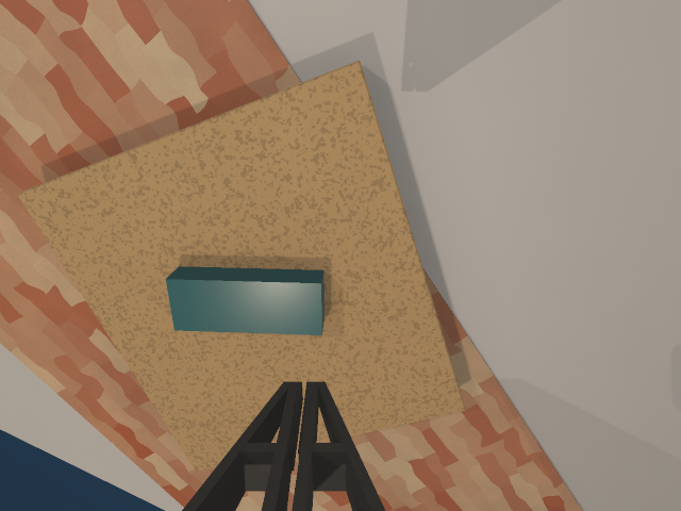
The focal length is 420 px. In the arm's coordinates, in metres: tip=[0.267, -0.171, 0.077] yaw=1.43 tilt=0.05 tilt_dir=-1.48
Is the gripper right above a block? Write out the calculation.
Block: at (247, 300)
Where the gripper would land: (333, 240)
Offset right in the image ≈ -0.041 m
Offset up in the image ≈ -0.026 m
Image right, in the arm's axes = (cos(yaw), sin(yaw)) = (cos(1.43), sin(1.43)) = (0.140, 0.990)
Image up, in the arm's axes = (-sin(yaw), cos(yaw)) = (-0.990, 0.140)
Move = offset right × image right + offset up × image up = -0.041 × (0.140, 0.990) + (-0.026) × (-0.990, 0.140) = (0.020, -0.044) m
Target = tip + move = (0.267, -0.171) + (0.020, -0.044) = (0.287, -0.215) m
Length of the move = √(0.020² + (-0.044)²) = 0.048 m
Lined up (within 0.02 m)? 0.048 ≥ 0.02, so no
